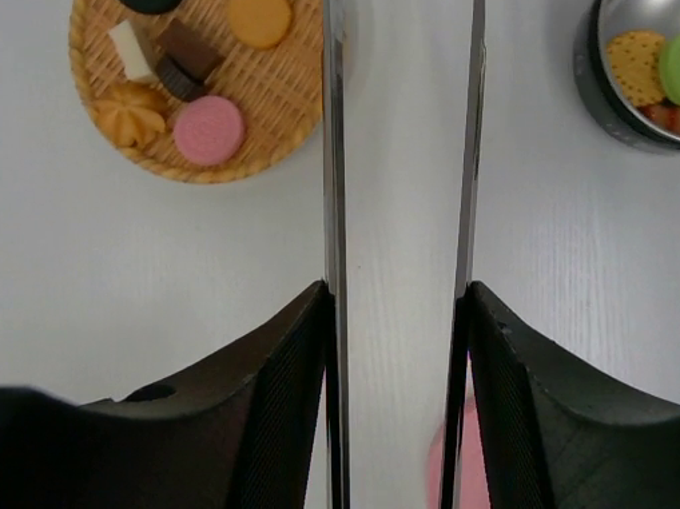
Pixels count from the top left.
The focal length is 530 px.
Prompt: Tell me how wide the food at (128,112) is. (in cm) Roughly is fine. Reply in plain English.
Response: I'd estimate 4 cm.

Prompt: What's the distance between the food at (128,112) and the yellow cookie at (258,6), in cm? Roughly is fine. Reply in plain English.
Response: I get 10 cm.

